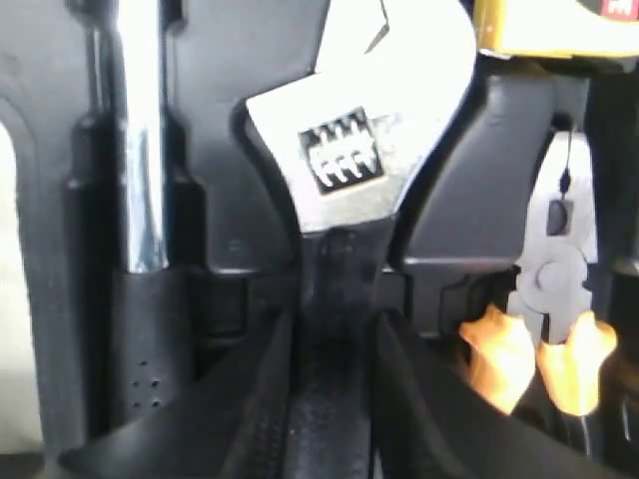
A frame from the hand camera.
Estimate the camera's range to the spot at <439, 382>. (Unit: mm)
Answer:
83 millimetres.
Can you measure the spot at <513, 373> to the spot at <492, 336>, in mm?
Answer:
10 millimetres or so.
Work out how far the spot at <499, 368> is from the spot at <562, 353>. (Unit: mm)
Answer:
I'd say 19 millimetres.
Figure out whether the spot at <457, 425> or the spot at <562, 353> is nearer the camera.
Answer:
That would be the spot at <457, 425>.
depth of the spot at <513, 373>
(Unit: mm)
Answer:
Roughly 120 millimetres.
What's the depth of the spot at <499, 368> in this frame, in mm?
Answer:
The depth is 120 millimetres.
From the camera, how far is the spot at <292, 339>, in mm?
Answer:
About 111 millimetres.
